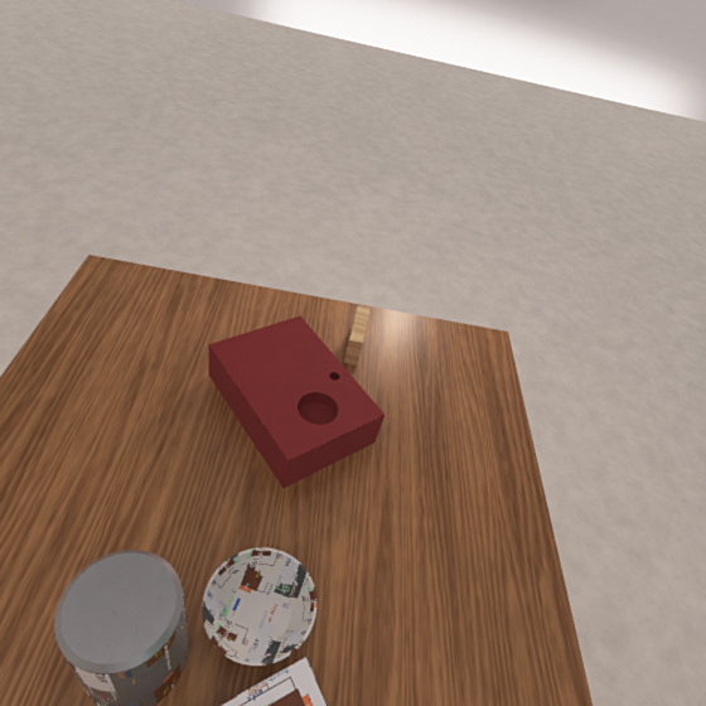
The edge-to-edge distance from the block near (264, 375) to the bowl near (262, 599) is 7.5 centimeters.
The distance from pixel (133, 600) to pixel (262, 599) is 14.2 centimeters.
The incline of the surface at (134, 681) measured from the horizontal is 90°.
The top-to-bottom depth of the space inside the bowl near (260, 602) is 2.3 centimeters.
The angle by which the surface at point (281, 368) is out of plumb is 90°.
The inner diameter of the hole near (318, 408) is 4.2 centimeters.
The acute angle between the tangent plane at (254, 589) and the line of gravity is 89°.
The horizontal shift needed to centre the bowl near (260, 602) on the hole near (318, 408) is 18.9 centimeters.
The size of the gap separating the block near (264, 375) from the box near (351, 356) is 3.8 centimeters.
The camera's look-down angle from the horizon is 44°.
